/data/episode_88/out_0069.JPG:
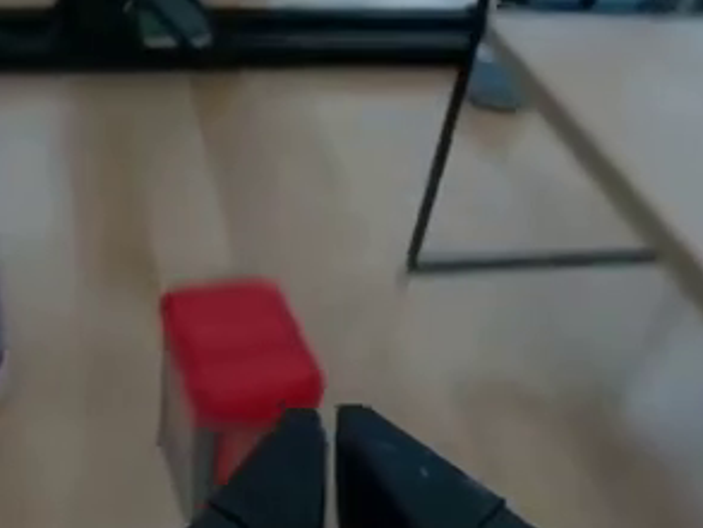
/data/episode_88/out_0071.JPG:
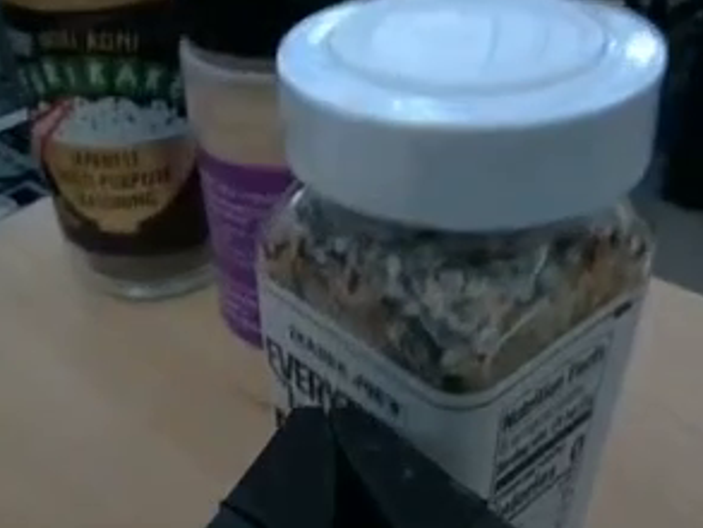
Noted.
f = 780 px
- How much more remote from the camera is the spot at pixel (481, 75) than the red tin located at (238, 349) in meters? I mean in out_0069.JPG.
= 0.336
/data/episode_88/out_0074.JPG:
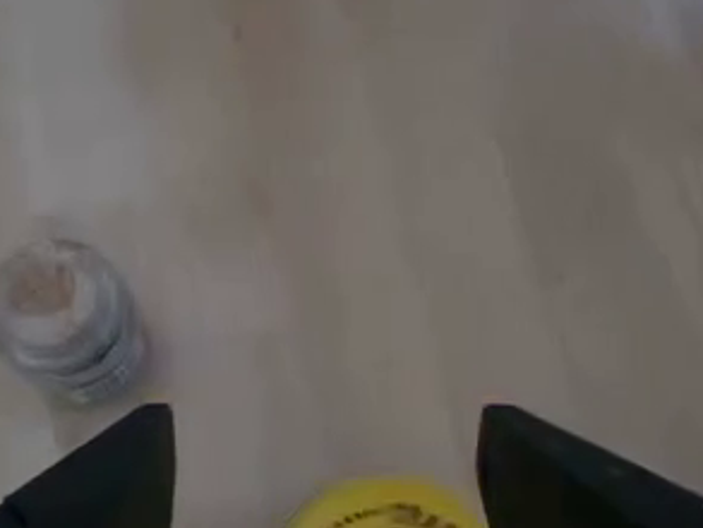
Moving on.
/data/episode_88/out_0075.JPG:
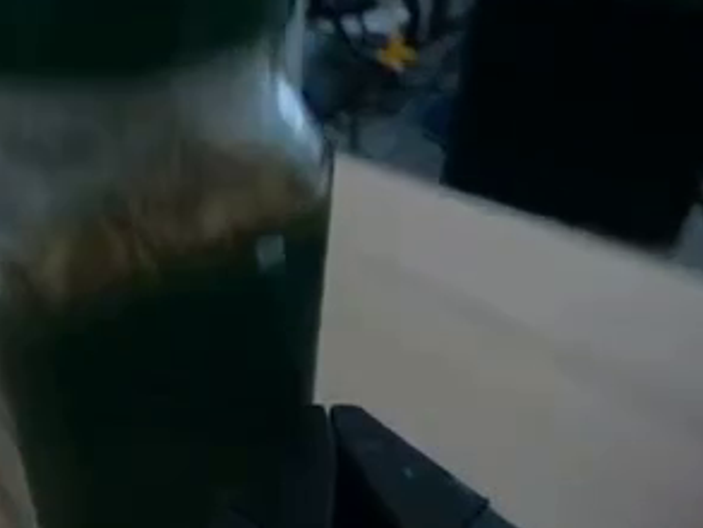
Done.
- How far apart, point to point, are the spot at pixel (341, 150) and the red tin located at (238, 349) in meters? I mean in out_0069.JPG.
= 0.292
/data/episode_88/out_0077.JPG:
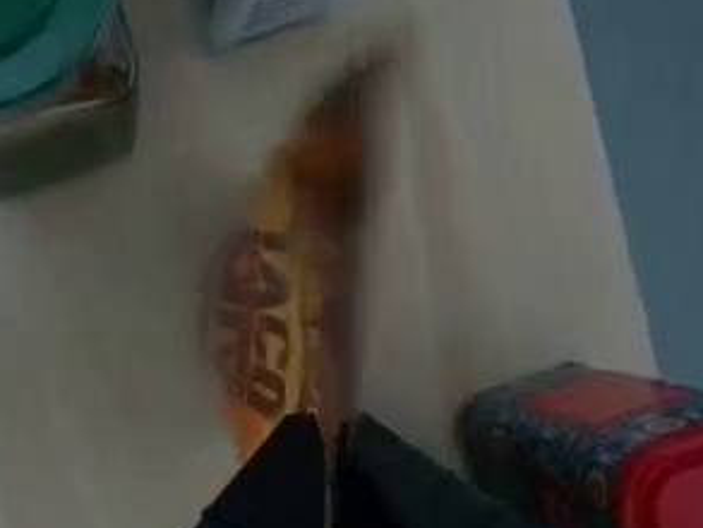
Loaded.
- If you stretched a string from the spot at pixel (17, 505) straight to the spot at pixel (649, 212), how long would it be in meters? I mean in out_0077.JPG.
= 1.110
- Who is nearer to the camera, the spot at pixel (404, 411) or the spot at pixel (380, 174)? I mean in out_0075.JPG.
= spot at pixel (404, 411)
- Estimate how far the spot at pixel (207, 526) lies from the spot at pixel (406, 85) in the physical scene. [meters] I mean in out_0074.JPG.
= 0.175
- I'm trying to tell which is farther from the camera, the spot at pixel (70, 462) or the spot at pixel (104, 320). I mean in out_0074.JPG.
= spot at pixel (104, 320)
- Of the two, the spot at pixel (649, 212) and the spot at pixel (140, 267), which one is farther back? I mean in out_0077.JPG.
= spot at pixel (649, 212)
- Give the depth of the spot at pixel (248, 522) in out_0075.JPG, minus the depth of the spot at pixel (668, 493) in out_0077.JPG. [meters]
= -0.078
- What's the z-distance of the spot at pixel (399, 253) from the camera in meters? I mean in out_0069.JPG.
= 0.462
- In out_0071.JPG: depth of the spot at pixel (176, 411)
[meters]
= 0.186
